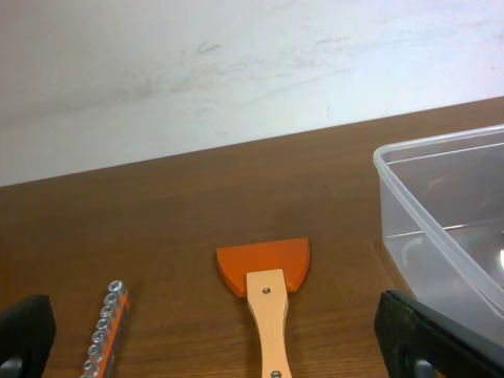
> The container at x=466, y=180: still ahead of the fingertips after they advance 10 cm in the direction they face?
yes
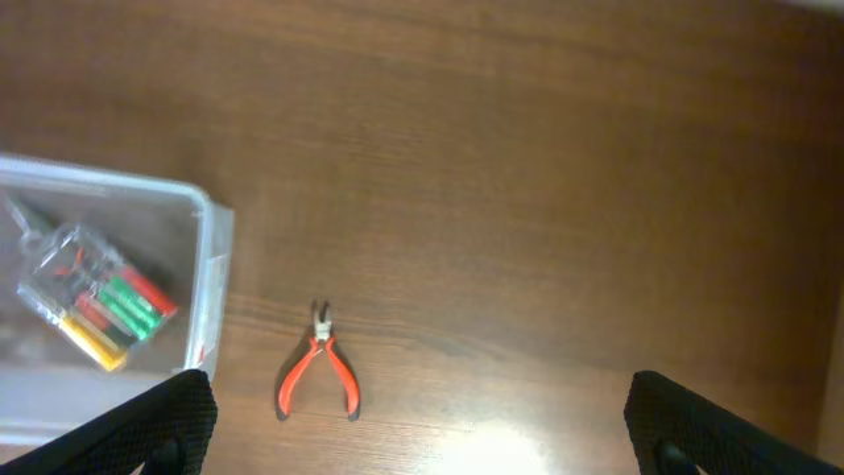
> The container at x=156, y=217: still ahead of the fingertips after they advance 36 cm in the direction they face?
no
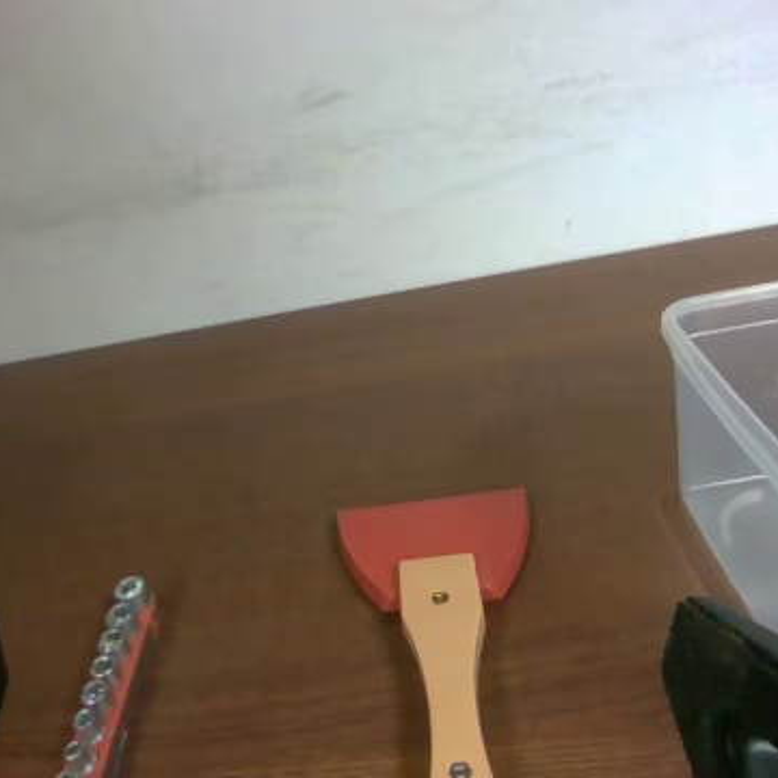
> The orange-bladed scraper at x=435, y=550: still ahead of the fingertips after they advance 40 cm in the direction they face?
no
